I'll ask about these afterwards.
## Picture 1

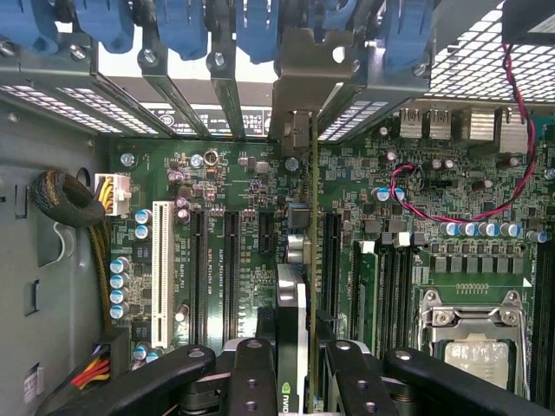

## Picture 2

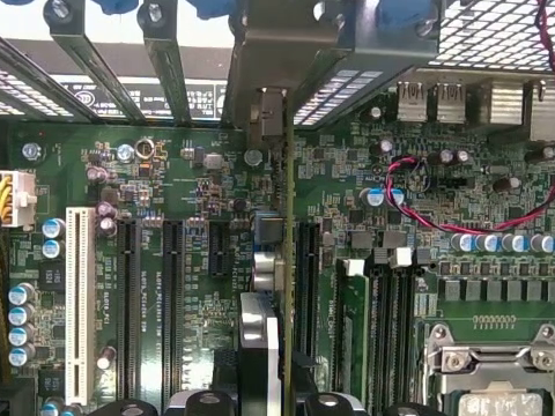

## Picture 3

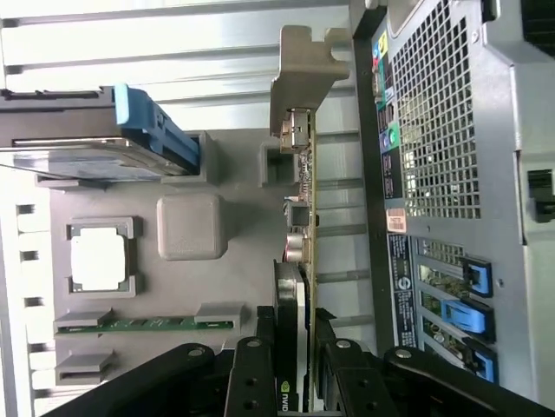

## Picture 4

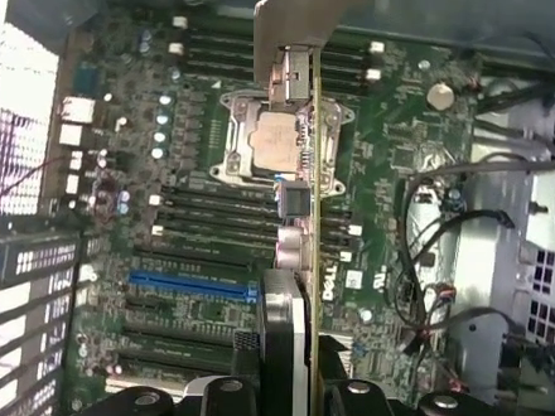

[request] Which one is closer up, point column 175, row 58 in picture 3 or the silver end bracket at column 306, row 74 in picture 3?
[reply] The silver end bracket at column 306, row 74 in picture 3.
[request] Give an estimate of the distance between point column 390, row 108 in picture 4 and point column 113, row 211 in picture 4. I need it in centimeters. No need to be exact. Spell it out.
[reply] Twenty-three centimetres.
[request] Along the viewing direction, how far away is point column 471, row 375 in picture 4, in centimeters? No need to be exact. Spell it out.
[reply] Thirty-nine centimetres.
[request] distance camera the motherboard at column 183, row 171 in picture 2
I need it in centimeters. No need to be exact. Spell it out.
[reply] Twenty-one centimetres.
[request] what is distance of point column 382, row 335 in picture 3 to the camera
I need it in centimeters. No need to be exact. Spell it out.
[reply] Twenty-eight centimetres.
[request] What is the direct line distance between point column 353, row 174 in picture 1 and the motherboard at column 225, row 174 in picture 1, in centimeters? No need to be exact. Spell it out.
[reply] Eight centimetres.
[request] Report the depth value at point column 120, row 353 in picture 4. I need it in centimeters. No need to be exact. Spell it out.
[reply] Thirty-seven centimetres.
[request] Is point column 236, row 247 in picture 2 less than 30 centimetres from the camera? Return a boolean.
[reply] True
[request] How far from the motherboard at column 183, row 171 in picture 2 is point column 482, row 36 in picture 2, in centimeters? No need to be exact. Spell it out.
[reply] Thirteen centimetres.
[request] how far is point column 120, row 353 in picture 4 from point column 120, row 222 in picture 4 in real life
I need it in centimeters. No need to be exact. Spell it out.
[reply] Ten centimetres.
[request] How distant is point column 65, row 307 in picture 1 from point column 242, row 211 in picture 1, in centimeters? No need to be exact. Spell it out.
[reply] Eleven centimetres.
